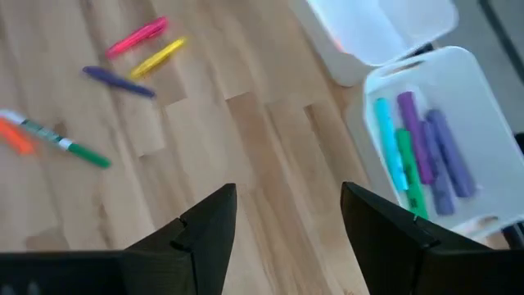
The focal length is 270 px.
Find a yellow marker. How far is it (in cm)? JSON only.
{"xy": [164, 53], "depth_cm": 33.3}
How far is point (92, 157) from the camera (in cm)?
30.4
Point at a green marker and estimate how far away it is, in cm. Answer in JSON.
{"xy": [11, 115], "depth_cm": 30.3}
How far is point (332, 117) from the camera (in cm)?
34.9
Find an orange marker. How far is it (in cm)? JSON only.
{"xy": [19, 142], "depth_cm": 29.8}
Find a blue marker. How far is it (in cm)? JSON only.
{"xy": [390, 147], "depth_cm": 33.2}
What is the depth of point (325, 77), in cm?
35.8
